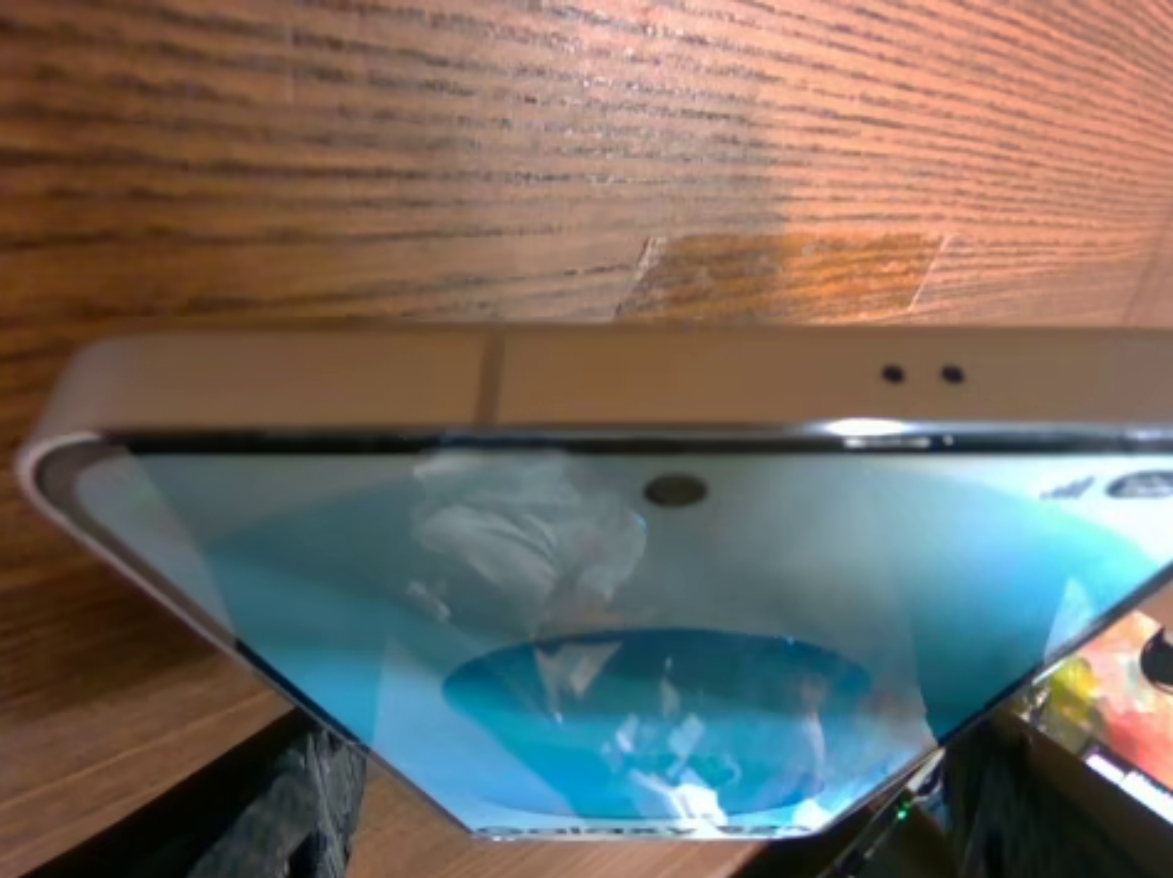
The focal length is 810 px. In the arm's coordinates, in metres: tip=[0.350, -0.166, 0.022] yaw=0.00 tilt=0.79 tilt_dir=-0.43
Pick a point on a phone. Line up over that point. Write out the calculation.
Phone: pixel (649, 570)
Going straight down, the gripper lands at: (656, 731)
Offset right in the picture ~ -0.007 m
Offset up in the picture ~ 0.044 m
Picture right, in the arm's axes = (cos(yaw), sin(yaw)) = (cos(0.00), sin(0.00)) = (1.000, 0.000)
Picture up, in the arm's axes = (-sin(yaw), cos(yaw)) = (0.000, 1.000)
Move = offset right * picture right + offset up * picture up = -0.007 * (1.000, 0.000) + 0.044 * (0.000, 1.000) = (-0.007, 0.044) m
Target = tip + move = (0.350, -0.166) + (-0.007, 0.044) = (0.343, -0.122) m
Length of the move = sqrt((-0.007)**2 + 0.044**2) = 0.045 m
Lined up before moving (within 0.02 m)? 0.045 >= 0.02, so no
